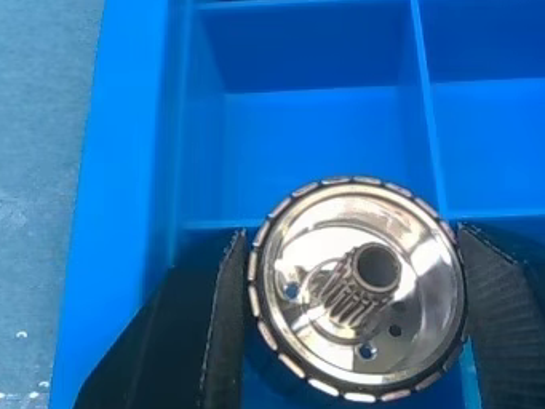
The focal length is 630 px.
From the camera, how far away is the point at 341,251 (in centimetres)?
10.9

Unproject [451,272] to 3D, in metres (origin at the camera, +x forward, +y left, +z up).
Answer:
(0.107, -0.031, -0.012)

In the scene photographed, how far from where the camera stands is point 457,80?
0.170 meters

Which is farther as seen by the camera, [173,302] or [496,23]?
[496,23]

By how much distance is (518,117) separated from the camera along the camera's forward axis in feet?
0.541

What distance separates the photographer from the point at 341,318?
4.13 inches

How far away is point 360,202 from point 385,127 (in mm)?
59

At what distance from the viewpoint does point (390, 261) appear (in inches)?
4.10

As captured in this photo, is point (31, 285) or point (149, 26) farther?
point (31, 285)

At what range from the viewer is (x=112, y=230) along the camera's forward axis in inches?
3.84

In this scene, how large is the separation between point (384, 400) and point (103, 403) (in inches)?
1.95

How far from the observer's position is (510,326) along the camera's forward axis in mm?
82

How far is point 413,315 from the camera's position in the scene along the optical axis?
0.349ft

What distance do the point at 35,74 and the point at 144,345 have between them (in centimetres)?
14.0

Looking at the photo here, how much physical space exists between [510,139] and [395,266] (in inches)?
3.04

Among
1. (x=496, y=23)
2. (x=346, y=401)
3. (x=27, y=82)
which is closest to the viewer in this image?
(x=346, y=401)

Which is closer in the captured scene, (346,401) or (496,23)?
(346,401)

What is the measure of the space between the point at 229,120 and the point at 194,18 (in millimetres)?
36

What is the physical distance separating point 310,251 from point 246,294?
1.3 centimetres

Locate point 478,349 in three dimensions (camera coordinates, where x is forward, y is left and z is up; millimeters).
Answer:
(97, -32, -23)

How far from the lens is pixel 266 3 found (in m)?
0.145

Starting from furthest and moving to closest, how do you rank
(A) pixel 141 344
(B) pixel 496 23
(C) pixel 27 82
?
(C) pixel 27 82
(B) pixel 496 23
(A) pixel 141 344

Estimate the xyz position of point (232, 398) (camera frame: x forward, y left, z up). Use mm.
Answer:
(89, 6, -27)
